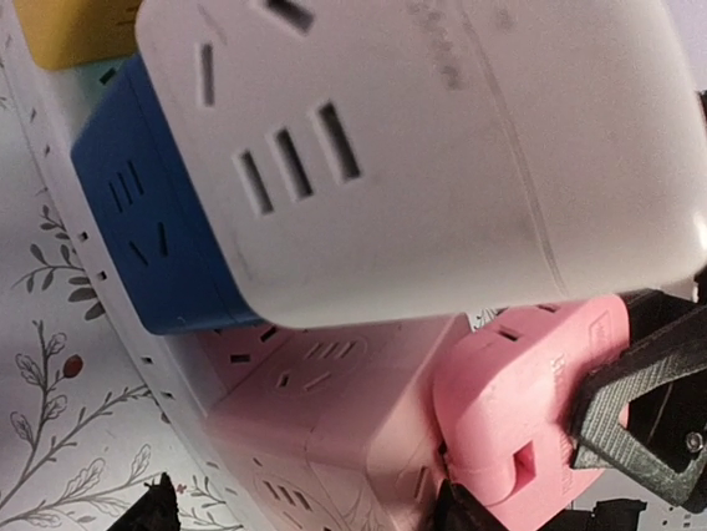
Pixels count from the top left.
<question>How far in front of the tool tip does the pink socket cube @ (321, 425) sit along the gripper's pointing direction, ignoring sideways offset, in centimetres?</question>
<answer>about 0.6 cm</answer>
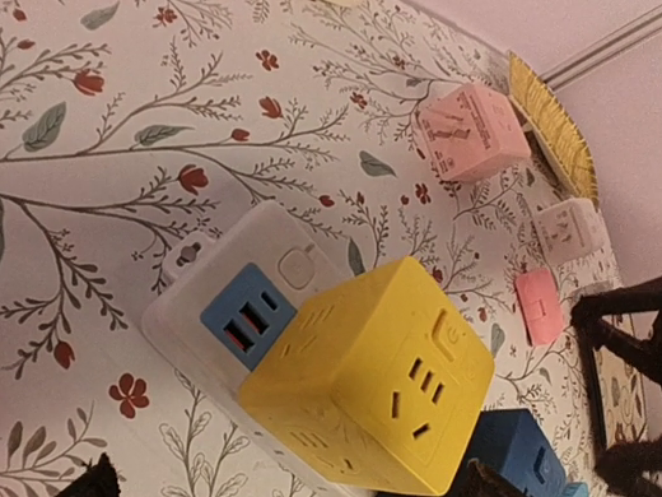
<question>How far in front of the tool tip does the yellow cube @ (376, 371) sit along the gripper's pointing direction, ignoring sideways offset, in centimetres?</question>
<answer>about 3.2 cm</answer>
